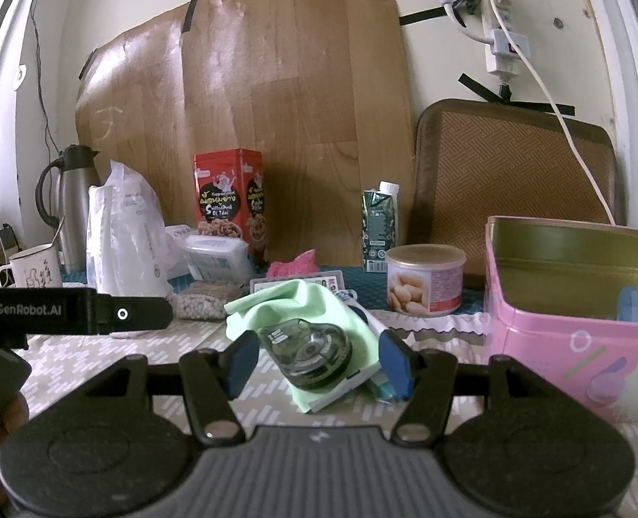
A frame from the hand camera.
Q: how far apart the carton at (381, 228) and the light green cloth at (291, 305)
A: 241 mm
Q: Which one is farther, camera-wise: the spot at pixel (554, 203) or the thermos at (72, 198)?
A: The thermos at (72, 198)
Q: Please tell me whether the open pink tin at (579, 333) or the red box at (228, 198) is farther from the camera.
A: The red box
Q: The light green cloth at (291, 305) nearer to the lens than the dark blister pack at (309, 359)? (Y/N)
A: N
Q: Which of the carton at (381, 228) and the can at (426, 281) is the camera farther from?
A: The carton
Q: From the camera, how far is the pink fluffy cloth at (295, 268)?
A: 325 mm
